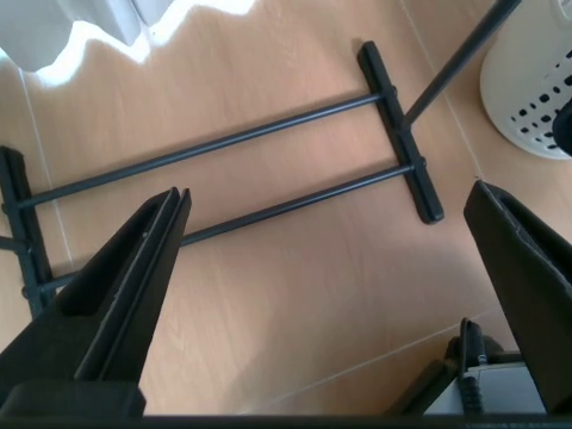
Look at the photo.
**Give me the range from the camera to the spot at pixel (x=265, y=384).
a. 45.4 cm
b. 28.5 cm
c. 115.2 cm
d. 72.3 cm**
d. 72.3 cm

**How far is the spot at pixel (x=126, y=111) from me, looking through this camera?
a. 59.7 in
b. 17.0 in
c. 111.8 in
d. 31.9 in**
d. 31.9 in

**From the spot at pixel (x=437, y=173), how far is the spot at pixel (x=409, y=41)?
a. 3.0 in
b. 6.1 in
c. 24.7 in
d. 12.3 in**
d. 12.3 in

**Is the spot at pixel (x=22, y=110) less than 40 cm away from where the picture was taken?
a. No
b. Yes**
a. No

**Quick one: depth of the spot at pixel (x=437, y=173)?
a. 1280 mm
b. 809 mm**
b. 809 mm

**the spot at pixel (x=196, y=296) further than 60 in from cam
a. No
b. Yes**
a. No

